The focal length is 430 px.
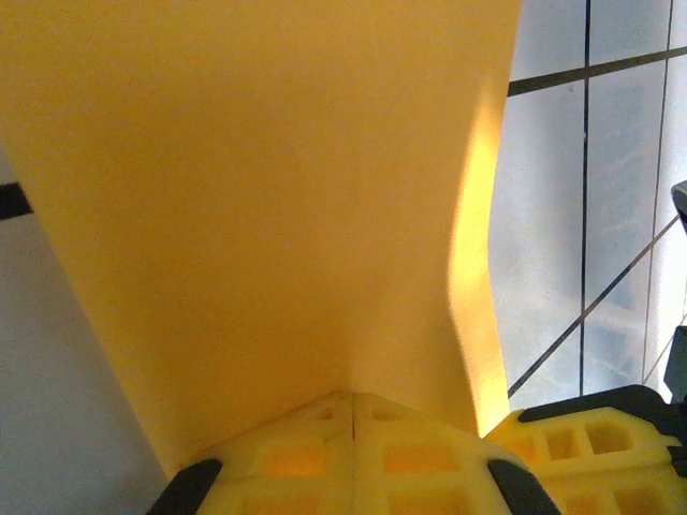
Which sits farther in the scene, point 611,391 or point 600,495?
point 611,391

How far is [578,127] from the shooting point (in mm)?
154

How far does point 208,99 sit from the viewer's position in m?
0.065

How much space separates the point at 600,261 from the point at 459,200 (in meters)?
0.118

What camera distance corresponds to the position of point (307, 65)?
0.075 metres

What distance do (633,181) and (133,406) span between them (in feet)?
0.765

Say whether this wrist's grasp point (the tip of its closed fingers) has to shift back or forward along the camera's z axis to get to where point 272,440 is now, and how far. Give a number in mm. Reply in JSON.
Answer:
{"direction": "back", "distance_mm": 23}

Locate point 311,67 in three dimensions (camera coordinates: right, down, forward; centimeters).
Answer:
(-0.5, -3.5, 7.6)

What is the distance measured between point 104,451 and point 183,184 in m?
0.042

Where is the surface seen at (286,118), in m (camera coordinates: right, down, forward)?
(-0.010, -0.025, 0.074)

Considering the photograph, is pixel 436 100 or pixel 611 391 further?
pixel 611 391

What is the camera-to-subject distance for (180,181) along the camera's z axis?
64 mm

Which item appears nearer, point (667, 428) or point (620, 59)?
point (667, 428)

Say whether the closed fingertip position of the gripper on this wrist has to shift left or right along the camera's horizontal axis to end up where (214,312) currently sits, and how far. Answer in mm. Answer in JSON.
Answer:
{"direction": "left", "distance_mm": 23}

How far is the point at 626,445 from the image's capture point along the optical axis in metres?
0.109

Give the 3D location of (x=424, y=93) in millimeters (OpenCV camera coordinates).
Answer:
(19, -38, 96)

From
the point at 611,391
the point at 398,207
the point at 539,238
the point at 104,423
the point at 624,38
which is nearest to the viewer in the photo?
the point at 104,423

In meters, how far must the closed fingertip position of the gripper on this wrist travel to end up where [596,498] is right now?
0.063

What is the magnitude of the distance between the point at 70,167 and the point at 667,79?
0.270 metres

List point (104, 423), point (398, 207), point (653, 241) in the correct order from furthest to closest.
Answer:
point (653, 241)
point (398, 207)
point (104, 423)

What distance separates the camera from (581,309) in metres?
0.183

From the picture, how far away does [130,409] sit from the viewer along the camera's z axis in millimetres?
64

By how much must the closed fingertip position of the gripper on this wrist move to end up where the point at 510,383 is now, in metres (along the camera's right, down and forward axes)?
(0.058, 0.009, 0.055)

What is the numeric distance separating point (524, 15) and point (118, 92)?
0.372 feet

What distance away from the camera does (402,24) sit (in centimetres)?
8.8

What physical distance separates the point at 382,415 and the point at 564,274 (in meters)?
0.119

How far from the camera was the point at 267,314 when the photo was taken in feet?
0.255
